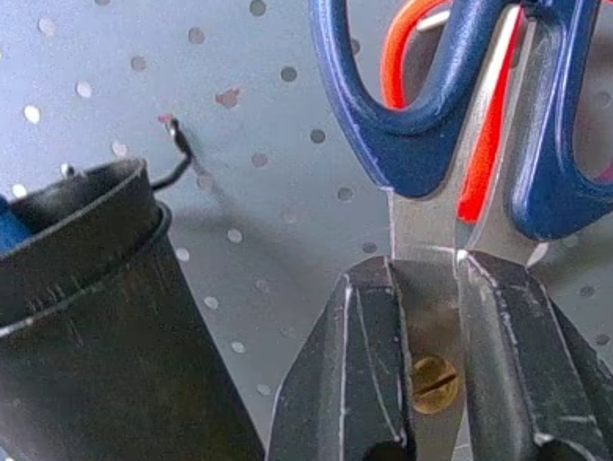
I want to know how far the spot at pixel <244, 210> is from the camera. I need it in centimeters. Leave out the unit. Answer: 24.8
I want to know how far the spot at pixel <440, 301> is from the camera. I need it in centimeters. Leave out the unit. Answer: 10.0
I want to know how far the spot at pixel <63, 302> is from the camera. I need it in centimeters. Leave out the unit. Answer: 16.6
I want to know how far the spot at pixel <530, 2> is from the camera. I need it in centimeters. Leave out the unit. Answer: 9.4
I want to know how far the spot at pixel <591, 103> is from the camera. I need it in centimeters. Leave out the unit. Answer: 20.5
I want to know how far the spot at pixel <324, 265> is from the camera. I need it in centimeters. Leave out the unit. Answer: 25.3
